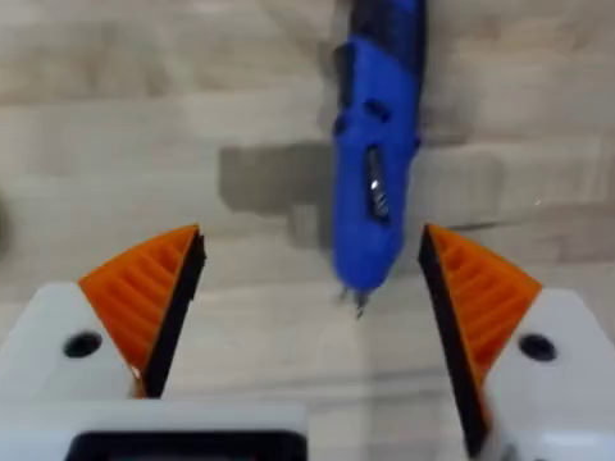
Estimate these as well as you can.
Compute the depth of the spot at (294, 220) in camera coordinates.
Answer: It's 13.1 in away.
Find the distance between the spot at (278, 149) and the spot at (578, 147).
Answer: It comes to 8.1 in.
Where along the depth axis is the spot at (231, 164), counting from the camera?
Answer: The spot at (231, 164) sits about 12.7 in away.
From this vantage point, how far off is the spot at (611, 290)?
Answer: 13.9 in or so.
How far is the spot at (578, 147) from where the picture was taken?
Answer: It's about 12.7 in away.
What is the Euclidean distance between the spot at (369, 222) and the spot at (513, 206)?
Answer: They're about 4.6 in apart.
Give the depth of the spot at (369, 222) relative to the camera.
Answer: Roughly 11.4 in.
